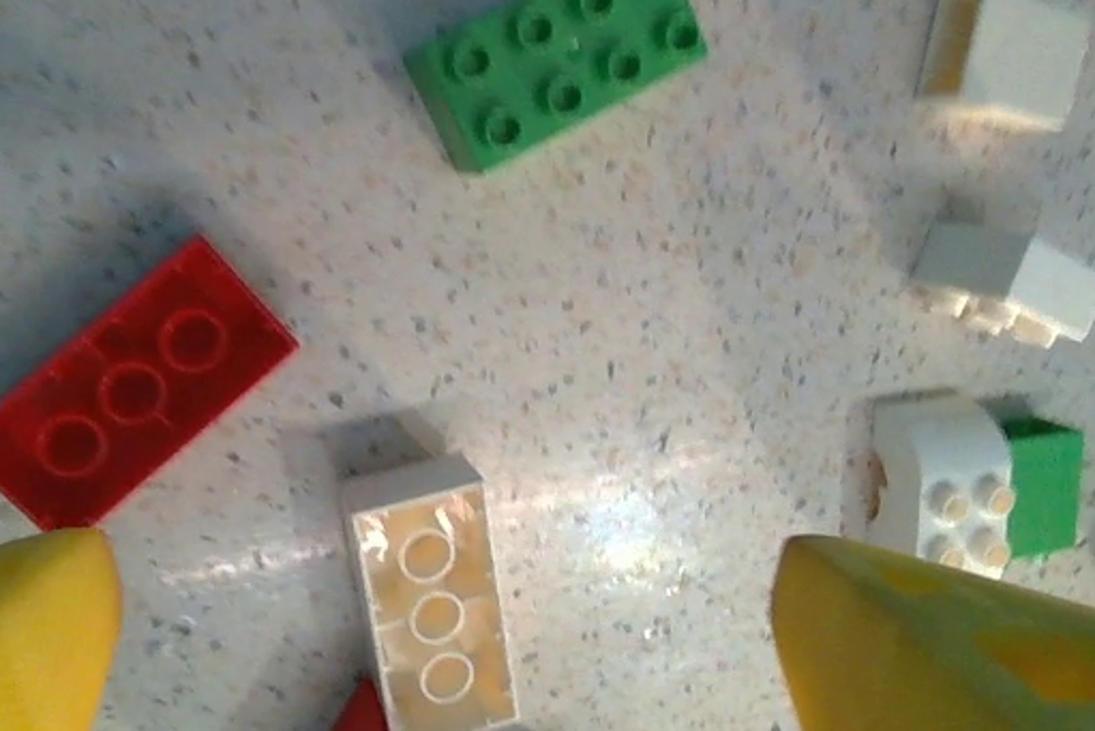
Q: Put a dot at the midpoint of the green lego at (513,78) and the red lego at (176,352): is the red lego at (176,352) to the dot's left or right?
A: Left
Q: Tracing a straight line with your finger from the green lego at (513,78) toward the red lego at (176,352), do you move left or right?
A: Left
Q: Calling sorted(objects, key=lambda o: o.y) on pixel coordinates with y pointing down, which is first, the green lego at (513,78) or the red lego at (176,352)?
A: The green lego
